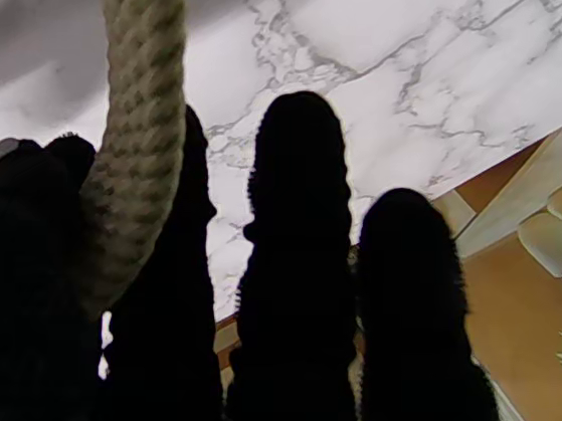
Distance from the spot at pixel (95,239) to the woven belt at (137,53)? Approximately 3.4 cm.
Tell me how far into the scene the woven belt at (137,53) sits, measured from the camera. Approximately 8.8 cm.
Determine whether the spot at pixel (492,97) is located at a distance greater than 53 cm from the camera. Write 1 for yes and 0 for no. 0
